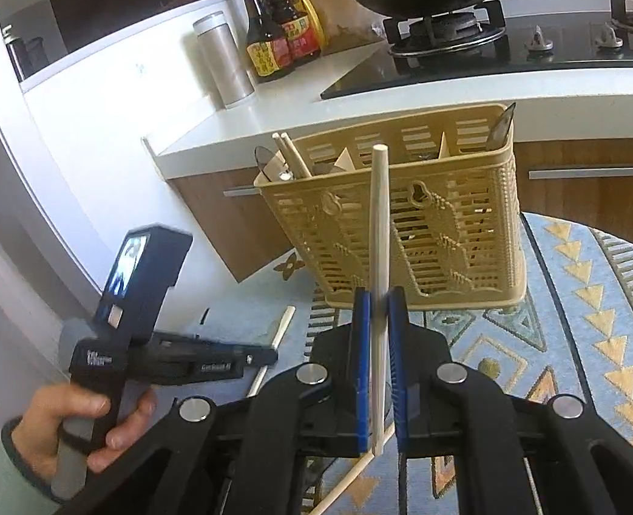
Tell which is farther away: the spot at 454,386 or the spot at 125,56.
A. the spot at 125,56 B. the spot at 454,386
A.
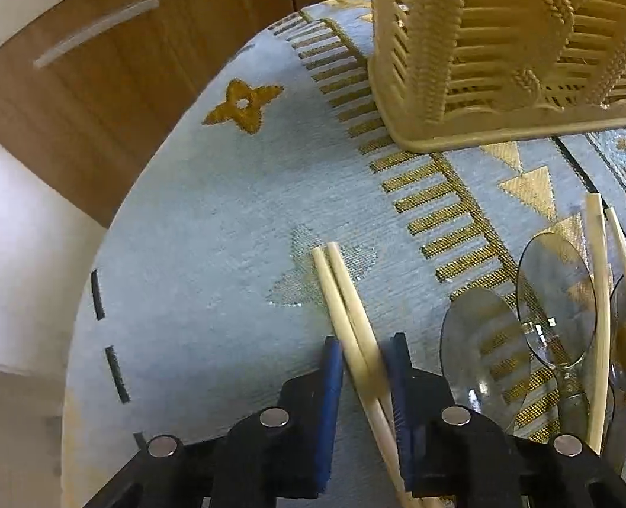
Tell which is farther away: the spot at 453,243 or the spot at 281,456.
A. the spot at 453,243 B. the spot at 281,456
A.
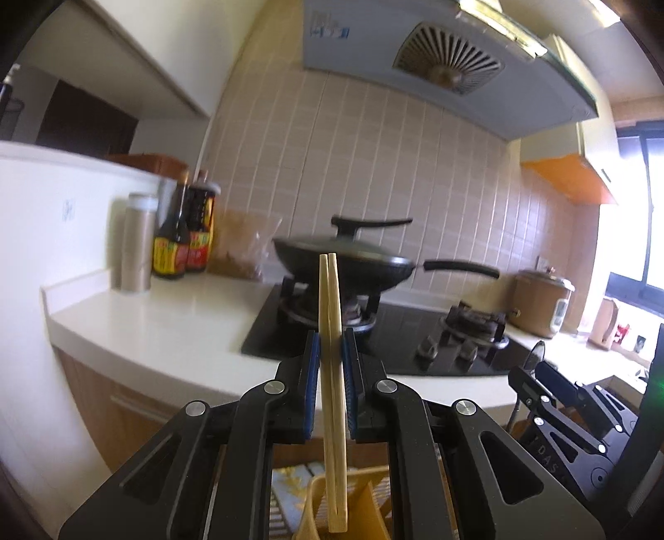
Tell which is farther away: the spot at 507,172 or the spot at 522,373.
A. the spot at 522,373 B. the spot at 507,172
B.
